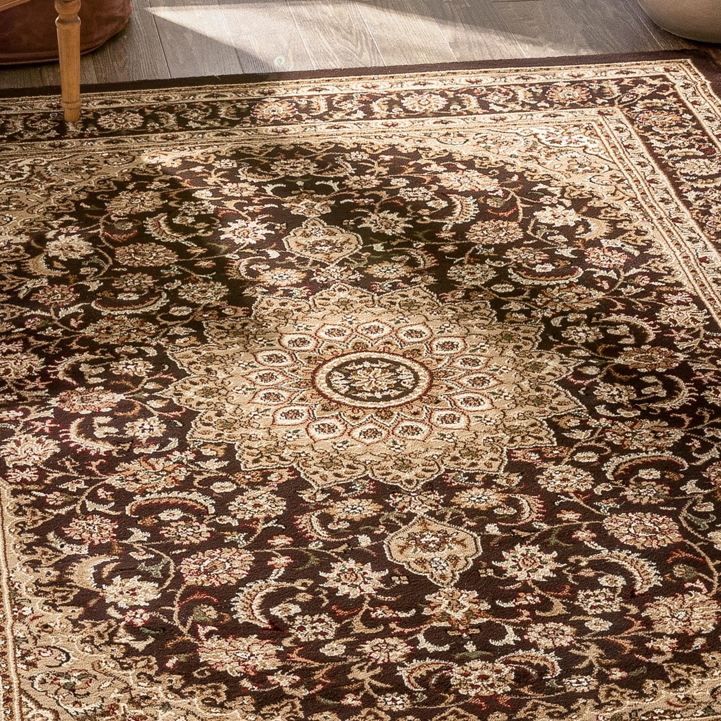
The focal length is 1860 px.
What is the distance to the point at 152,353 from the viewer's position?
10.4 ft

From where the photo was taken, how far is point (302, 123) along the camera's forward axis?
12.7 ft

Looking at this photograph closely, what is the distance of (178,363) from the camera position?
314cm

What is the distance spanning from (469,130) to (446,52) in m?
0.43

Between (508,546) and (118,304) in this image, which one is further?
(118,304)

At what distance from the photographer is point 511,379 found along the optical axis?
3.10 m

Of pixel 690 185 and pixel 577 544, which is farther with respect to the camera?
pixel 690 185

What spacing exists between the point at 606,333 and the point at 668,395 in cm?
21

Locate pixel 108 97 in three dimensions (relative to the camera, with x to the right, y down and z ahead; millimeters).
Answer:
(-539, -564, 3977)

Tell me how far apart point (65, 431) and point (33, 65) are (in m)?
1.42

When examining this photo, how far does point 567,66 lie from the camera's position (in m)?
4.12

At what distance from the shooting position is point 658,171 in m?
3.72

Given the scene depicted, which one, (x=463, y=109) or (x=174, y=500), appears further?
(x=463, y=109)

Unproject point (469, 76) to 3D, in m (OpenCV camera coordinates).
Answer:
(0.24, -0.63, 4.07)

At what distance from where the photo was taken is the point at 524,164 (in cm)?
374

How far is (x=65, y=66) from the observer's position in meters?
3.81

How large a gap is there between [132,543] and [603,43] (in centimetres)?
203

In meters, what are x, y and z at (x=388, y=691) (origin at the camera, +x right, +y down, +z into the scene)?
(0.04, 0.44, 2.46)

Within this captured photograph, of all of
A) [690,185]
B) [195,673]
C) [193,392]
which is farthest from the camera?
[690,185]

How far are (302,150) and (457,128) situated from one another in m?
0.34

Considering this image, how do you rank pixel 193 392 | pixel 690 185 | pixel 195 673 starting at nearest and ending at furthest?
pixel 195 673 → pixel 193 392 → pixel 690 185

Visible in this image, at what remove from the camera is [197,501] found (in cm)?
281

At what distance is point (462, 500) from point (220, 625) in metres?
0.45
